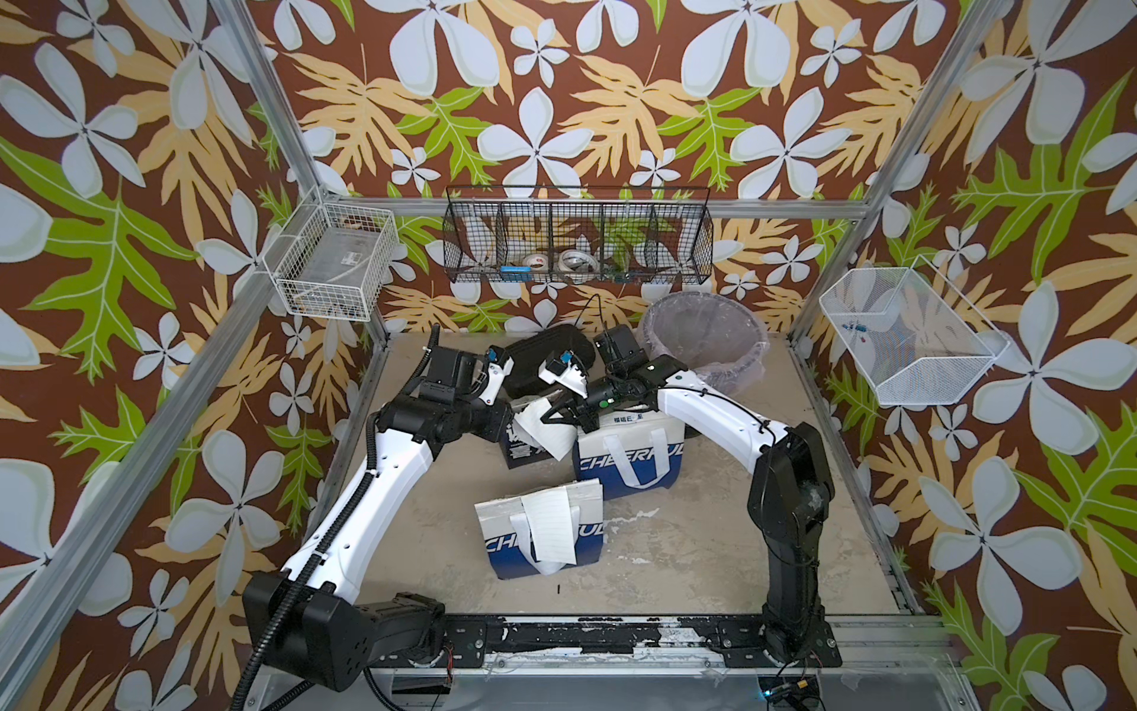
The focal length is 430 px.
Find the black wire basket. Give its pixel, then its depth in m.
(503, 233), 0.981 m
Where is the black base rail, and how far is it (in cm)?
(636, 640), 76.4 cm
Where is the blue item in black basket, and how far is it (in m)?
(509, 272), 0.910 m
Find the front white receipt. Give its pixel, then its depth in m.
(548, 513), 0.678 m
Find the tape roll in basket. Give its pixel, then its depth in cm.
(578, 264), 99.2 cm
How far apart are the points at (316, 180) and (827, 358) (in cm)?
128.0
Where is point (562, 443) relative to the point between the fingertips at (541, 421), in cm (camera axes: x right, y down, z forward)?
4.0, 4.3, 1.5
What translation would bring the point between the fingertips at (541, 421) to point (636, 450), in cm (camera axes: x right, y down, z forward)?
17.5, 5.1, -1.7
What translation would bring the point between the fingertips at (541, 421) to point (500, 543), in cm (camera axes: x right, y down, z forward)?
-6.1, 18.8, -10.2
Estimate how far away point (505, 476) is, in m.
0.958
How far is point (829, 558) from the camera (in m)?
0.855
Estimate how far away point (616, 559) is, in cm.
85.1
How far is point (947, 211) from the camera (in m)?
0.764
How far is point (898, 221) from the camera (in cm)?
90.0
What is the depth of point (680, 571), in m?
0.838
